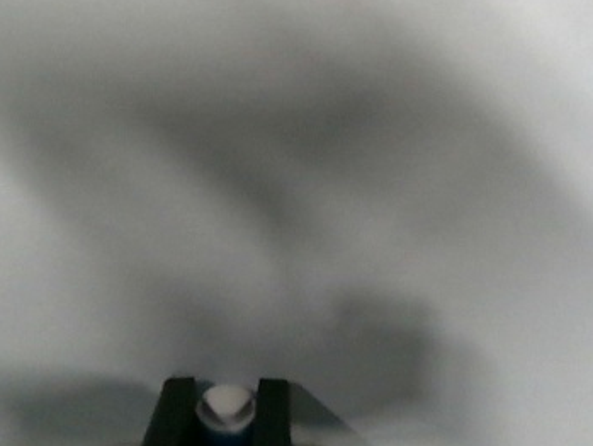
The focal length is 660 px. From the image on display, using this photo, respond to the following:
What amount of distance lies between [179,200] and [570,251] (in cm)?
8.9

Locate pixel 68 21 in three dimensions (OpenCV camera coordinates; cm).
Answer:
(-4.8, -4.3, 13.5)

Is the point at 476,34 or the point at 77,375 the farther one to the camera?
the point at 77,375

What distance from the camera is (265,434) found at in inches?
5.31

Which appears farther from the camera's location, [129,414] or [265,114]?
[129,414]

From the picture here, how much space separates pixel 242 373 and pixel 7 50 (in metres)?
0.09

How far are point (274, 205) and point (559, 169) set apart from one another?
0.06 meters

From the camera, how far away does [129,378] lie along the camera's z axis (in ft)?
0.53

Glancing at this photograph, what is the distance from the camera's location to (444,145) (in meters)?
0.14

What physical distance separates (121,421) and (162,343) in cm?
2.5

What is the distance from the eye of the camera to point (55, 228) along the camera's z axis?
150mm

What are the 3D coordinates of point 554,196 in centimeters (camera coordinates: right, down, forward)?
(5.7, -0.6, 14.7)

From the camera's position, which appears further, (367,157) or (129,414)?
(129,414)

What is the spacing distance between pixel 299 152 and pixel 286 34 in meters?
0.03

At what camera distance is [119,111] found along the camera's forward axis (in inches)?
5.57

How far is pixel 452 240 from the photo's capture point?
0.494ft

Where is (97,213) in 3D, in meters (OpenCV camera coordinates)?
(-0.045, -0.002, 0.149)

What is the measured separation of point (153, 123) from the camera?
0.14 meters

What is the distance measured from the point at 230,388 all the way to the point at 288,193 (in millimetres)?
48

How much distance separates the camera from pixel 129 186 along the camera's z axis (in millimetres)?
147

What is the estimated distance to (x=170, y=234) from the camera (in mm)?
150
